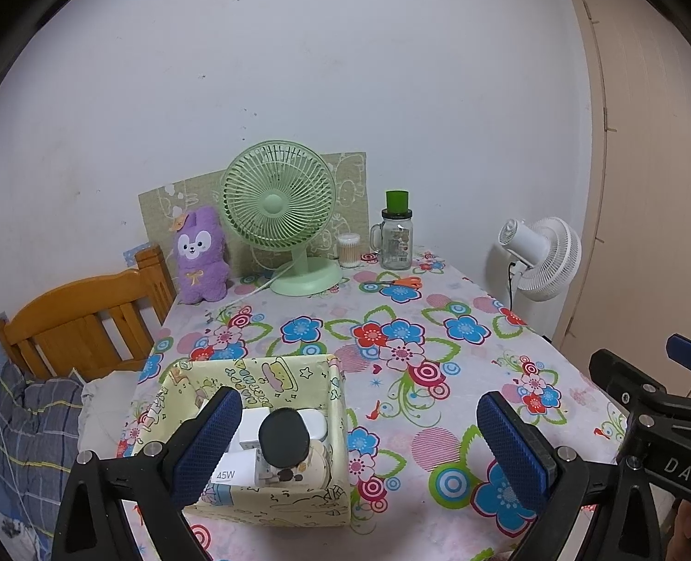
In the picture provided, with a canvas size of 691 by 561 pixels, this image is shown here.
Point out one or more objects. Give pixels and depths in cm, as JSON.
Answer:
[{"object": "yellow fabric box", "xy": [280, 377], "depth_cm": 28.9}]

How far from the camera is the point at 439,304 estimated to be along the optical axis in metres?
0.53

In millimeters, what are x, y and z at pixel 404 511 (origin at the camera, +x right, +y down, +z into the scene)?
(55, 223, 204)

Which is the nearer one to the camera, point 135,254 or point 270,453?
point 270,453

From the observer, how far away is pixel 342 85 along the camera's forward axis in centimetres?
59.1

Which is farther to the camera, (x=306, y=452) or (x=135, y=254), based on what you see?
(x=135, y=254)

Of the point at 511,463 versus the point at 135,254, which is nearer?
the point at 511,463

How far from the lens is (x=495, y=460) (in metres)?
0.23

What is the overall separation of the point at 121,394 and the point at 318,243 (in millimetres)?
619

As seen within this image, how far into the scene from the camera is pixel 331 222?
744 mm

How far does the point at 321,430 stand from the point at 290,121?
653 mm

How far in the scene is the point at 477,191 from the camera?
80.8 centimetres

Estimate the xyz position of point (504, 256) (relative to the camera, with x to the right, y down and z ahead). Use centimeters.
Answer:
(59.2, -10.1, 94.8)

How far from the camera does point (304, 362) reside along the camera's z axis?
0.937ft

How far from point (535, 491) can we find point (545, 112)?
119.1 centimetres

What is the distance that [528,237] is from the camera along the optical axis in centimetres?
71.9

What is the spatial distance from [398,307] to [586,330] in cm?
119.6

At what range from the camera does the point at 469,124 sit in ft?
2.31
